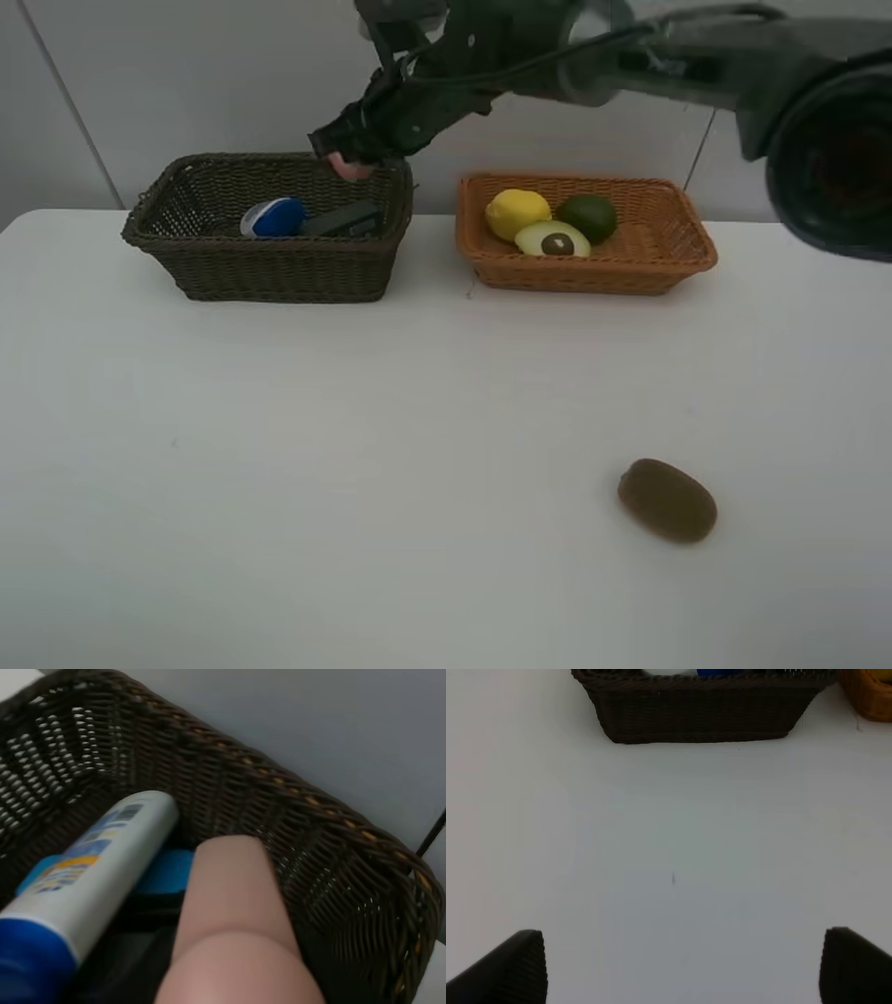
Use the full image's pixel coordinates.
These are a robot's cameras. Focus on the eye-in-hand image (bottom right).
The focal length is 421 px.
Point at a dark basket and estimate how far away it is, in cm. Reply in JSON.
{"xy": [704, 715], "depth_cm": 50.1}
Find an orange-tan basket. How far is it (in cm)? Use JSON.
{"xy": [871, 697], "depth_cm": 54.7}
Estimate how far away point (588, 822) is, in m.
0.462
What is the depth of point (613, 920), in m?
0.396
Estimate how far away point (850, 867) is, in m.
0.449
